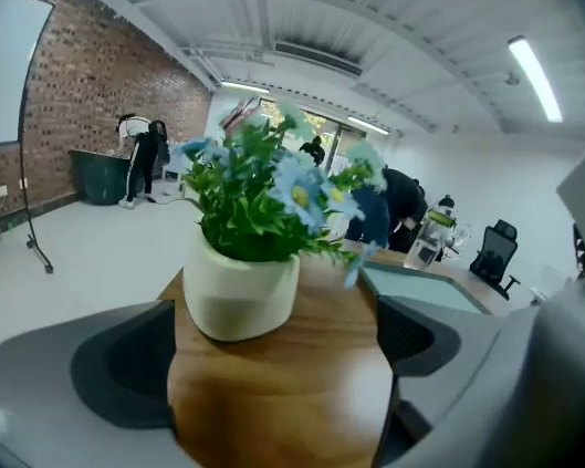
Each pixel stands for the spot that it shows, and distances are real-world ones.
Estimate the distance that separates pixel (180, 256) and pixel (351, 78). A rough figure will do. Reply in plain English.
Roughly 3.4 m in a straight line.
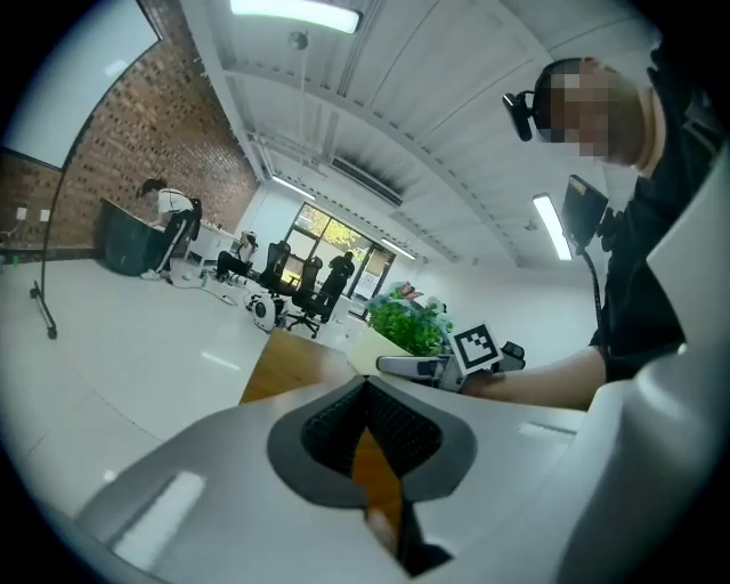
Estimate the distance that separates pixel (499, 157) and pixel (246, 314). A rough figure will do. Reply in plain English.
Roughly 3.6 m in a straight line.
